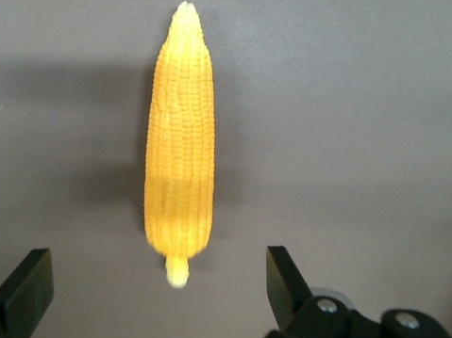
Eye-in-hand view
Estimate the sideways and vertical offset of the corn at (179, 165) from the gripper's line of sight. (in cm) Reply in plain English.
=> The gripper is lined up with the corn at (179, 165) once it moves 0.8 cm to the right and 2.1 cm up.
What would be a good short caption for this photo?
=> Yellow corn on a grey surface
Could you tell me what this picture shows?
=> A yellow ear of corn, possibly a toy, lies against a plain grey surface with parts of a black gripper at the bottom edge.
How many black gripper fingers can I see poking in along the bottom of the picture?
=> There are two black gripper fingers, one on each side.
